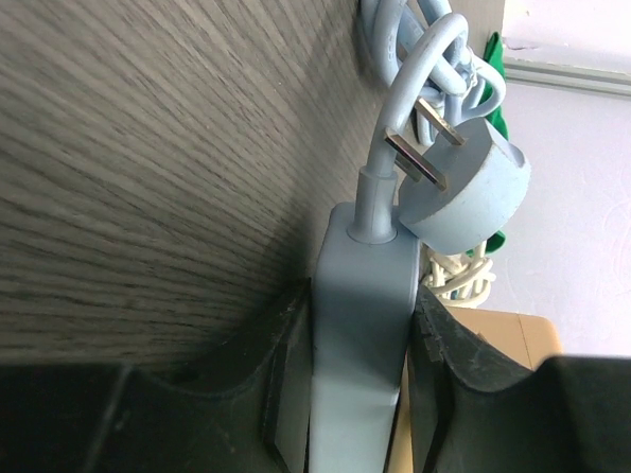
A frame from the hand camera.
distance camera to the point at x=598, y=14 - 23.9in
lens-to-point at x=207, y=241 distance - 3.8in
depth reading for the point at x=479, y=345 - 3.6in
the point at x=479, y=345 ↔ the point at x=125, y=7 distance - 3.3in
range to the point at x=121, y=14 - 2.6in
extra camera distance the point at x=576, y=59 compared to the point at x=125, y=7 - 25.6in
the point at x=207, y=241 to the point at x=576, y=59 dist - 32.4in
3D dist the point at x=598, y=14 to the point at x=188, y=184 - 29.0in
